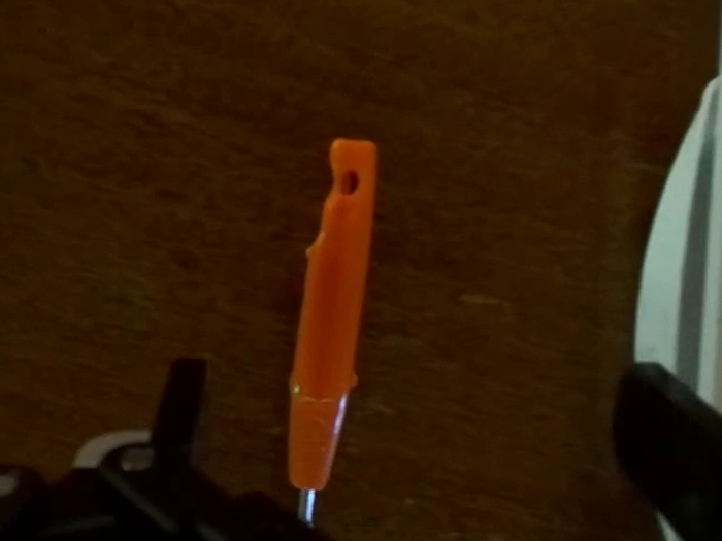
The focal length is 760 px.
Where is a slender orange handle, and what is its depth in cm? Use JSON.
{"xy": [337, 252], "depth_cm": 21.6}
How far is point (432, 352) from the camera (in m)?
0.236
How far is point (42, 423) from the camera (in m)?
0.234
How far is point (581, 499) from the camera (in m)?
0.251
